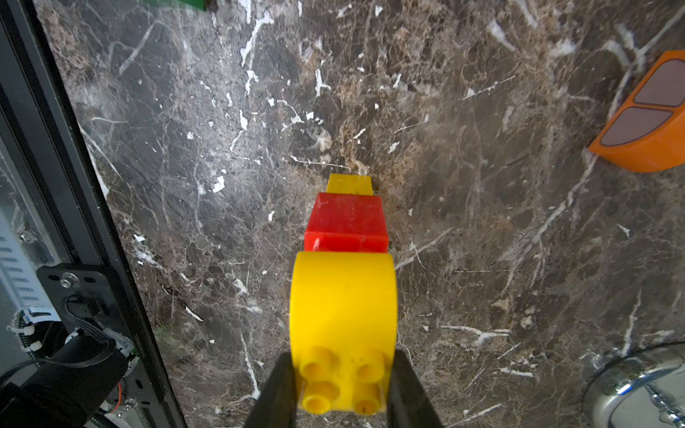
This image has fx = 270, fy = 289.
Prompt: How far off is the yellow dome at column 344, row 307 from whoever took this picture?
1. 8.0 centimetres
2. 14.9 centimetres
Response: 1

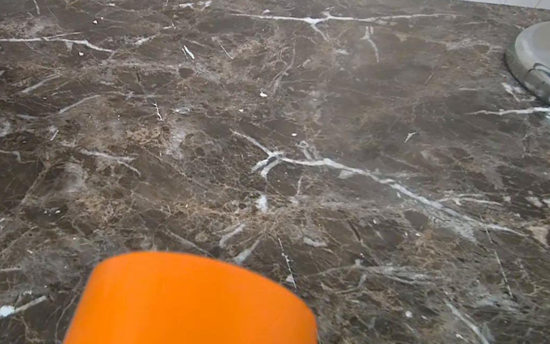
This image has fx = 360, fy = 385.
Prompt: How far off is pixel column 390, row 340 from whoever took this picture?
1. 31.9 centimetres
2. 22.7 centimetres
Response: 2

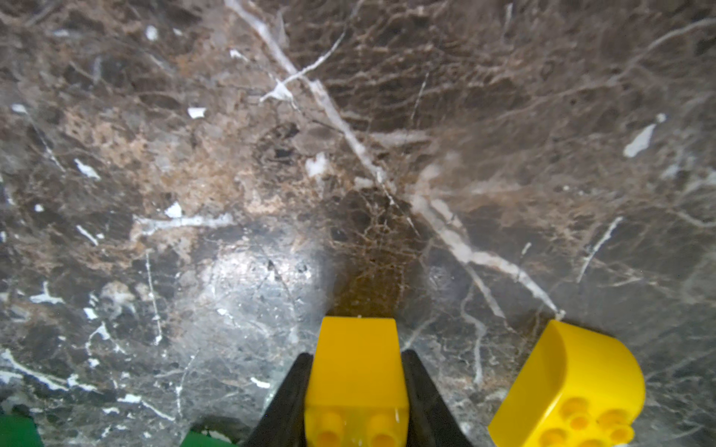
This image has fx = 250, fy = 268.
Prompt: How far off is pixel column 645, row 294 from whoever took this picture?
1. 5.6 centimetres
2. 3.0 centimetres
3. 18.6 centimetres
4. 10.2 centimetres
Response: 4

